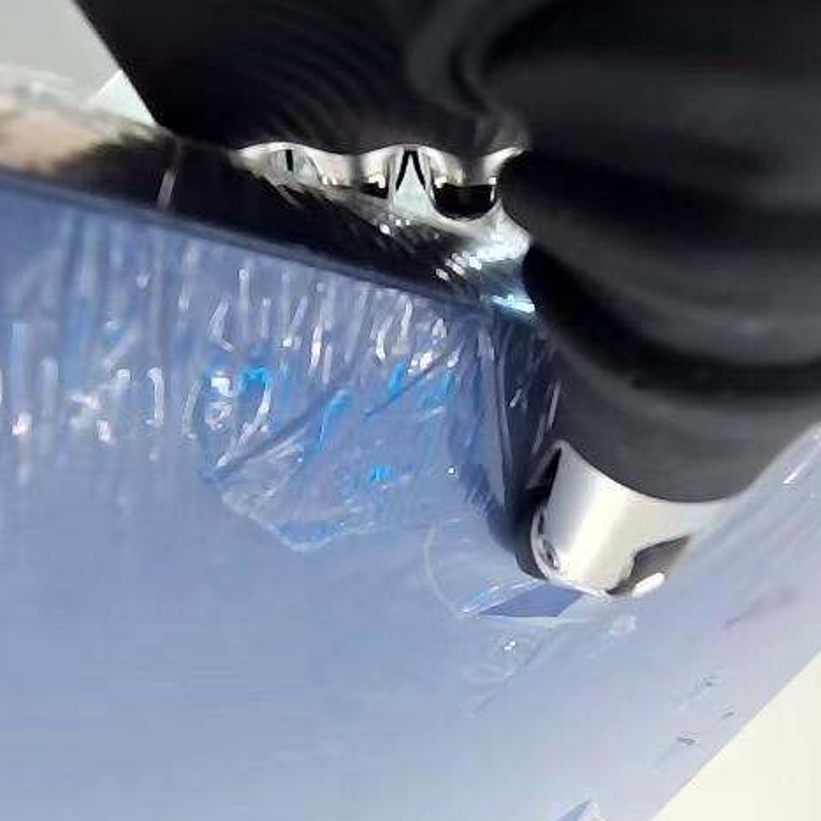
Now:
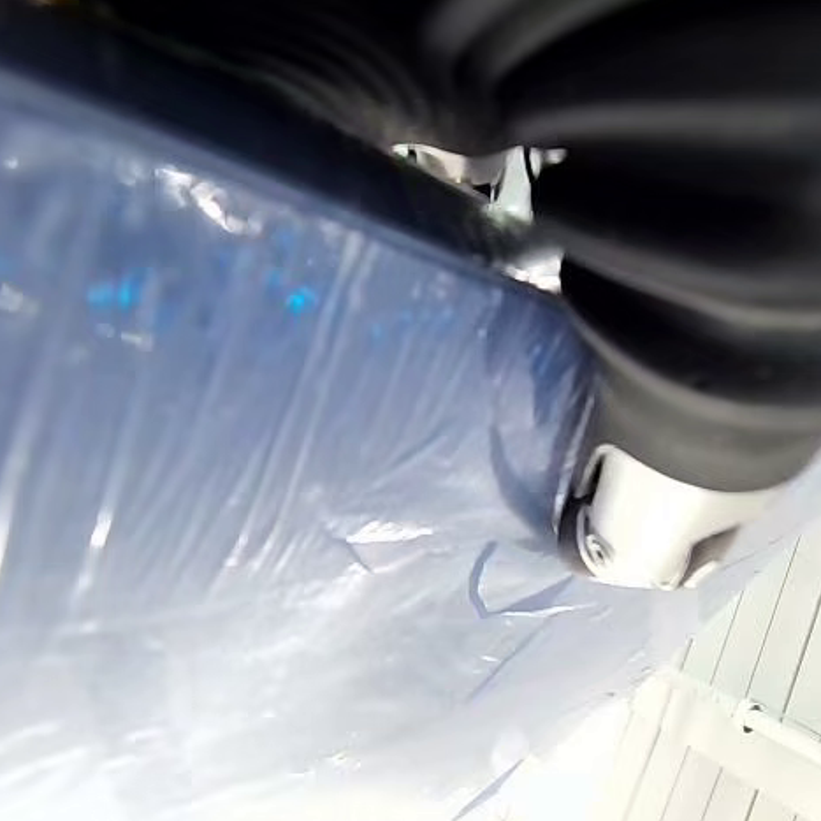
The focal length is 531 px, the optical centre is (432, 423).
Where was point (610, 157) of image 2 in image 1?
on the gripper
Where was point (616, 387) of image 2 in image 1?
moved
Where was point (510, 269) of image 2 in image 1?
moved
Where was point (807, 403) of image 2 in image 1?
on the gripper
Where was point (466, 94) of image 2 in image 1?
on the gripper
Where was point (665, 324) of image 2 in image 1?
on the gripper
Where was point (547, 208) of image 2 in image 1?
on the gripper
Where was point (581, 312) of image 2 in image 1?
on the gripper
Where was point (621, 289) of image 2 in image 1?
on the gripper
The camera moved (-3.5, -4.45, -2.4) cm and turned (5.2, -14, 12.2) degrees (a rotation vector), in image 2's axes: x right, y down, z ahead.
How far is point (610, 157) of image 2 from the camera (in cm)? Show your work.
Match in image 1: it moves with the camera, so can't triangulate
Depth ≈ 6.0 cm
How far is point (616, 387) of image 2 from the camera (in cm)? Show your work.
Match in image 1: it moved, so can't triangulate
Depth ≈ 7.8 cm
